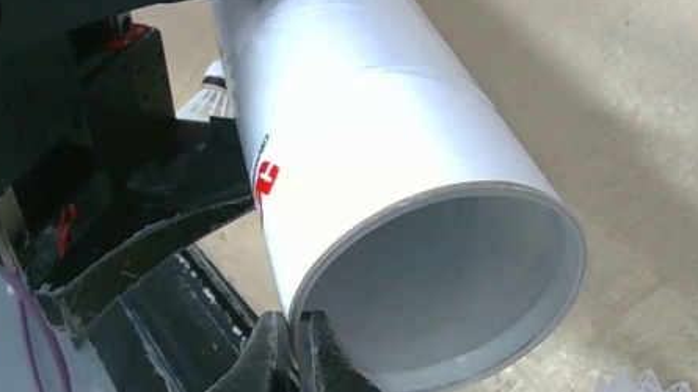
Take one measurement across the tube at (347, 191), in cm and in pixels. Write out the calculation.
Physical size ≈ 5.9 cm
Opposite edges: (269, 248), (483, 95)
Apparent size = √((483 − 269)² + (248 − 95)²) = 263 px
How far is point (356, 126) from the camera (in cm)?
14.4
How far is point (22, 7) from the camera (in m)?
0.15
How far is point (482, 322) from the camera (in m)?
0.17
